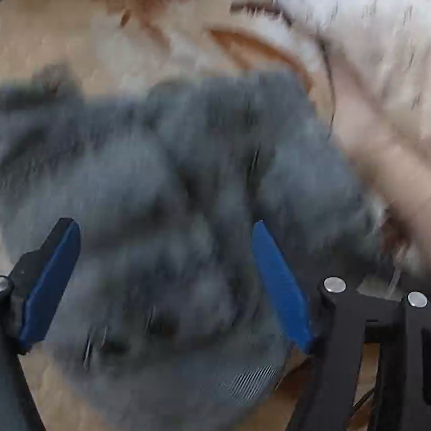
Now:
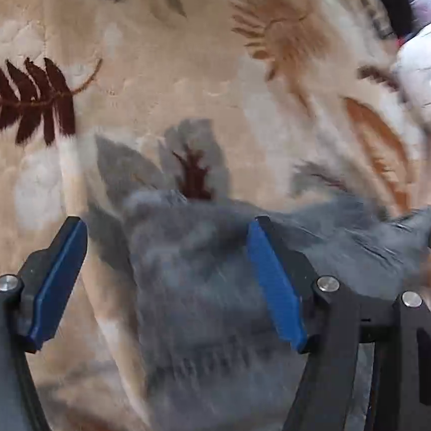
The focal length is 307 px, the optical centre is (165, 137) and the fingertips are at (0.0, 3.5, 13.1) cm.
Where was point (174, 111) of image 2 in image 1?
[40, 61]
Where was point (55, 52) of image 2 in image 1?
out of view
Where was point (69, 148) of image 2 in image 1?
out of view
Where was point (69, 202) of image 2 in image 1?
out of view
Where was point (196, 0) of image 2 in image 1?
out of view
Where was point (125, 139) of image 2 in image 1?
[1, 84]
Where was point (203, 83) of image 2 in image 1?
[64, 39]
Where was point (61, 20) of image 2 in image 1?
out of view
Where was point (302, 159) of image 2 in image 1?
[157, 77]
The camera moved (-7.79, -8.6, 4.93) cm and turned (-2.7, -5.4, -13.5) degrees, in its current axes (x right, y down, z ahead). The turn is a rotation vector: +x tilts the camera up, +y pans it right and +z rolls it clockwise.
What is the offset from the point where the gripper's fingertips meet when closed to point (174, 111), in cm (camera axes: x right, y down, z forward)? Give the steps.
Same point in image 1: (40, 61)
Lens distortion: too large to triangulate
Estimated depth: about 21.5 cm
Right of the camera = (x - centre x) * depth / focal length = (174 - 165) * 21.5 / 307 = 0.6 cm
Down from the camera = (y - centre y) * depth / focal length = (111 - 137) * 21.5 / 307 = -1.8 cm
Offset = (right, down, depth) - fingertips = (0.6, -1.8, 21.5) - (0.0, 3.5, 13.1) = (0.6, -5.3, 8.4) cm
Would the fingertips close on that exact spot? no
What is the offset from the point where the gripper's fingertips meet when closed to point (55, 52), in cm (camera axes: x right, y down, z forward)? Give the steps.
Same point in image 1: out of view, so can't triangulate
Estimated depth: about 20.0 cm
Right of the camera: about -7.7 cm
Down from the camera: about -5.9 cm
Offset = (right, down, depth) - fingertips = (-7.7, -5.9, 20.0) - (0.0, 3.5, 13.1) = (-7.7, -9.4, 6.9) cm
Would the fingertips close on that exact spot? no
